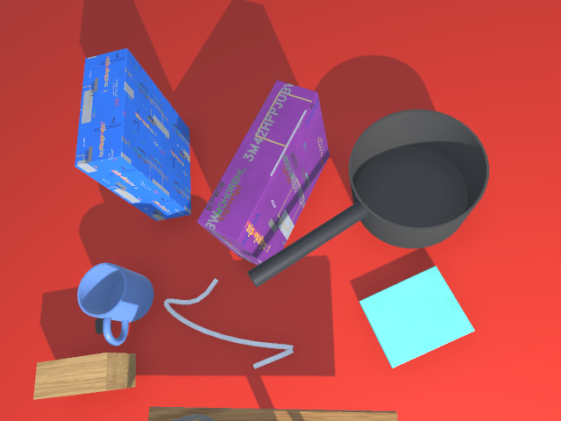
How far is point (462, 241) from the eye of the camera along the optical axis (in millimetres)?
560

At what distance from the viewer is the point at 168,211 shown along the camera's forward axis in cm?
64.0

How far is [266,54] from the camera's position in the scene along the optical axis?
0.748 meters

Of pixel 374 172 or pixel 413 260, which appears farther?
pixel 374 172

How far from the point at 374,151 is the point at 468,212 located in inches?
7.06

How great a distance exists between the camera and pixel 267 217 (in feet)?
1.650

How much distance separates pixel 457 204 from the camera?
0.575m

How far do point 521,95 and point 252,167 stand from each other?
445mm

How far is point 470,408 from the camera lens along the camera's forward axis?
0.490 metres

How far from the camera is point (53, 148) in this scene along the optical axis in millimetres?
773

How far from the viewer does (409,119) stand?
1.829ft

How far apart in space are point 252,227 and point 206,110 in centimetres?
34.3

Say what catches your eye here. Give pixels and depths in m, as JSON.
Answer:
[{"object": "pot", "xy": [402, 186], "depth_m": 0.601}, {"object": "block", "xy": [85, 374], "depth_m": 0.528}, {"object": "box", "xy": [133, 137], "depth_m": 0.512}]

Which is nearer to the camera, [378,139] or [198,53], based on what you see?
[378,139]

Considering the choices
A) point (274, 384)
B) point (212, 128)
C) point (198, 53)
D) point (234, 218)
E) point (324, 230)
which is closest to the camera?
point (234, 218)

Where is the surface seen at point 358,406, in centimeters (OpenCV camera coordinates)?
(9.9, 25.1, 51.5)

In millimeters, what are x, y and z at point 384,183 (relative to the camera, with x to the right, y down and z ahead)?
(157, -40, 609)

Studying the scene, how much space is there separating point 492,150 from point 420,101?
0.441 feet
